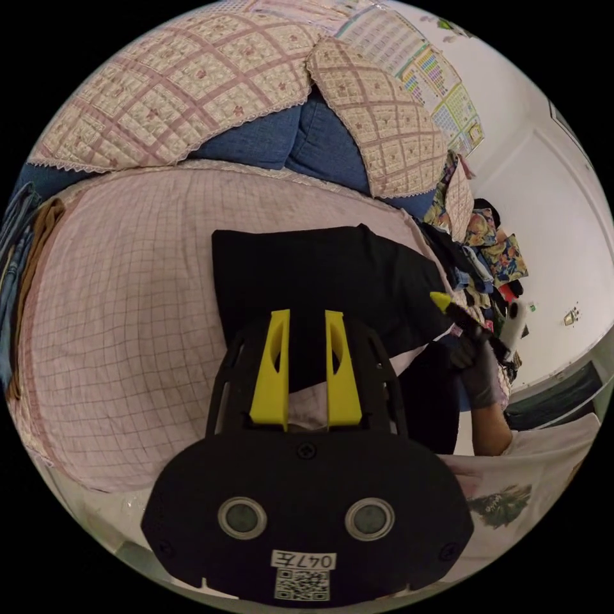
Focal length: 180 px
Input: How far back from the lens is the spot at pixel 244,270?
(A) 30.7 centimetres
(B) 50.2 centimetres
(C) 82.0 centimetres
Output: (A)
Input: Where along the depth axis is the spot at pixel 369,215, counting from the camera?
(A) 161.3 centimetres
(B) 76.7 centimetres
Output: (B)
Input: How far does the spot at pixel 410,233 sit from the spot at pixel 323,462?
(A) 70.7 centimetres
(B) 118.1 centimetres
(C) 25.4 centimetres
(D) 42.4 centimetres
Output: (B)
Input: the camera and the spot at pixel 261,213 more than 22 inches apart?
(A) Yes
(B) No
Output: (B)
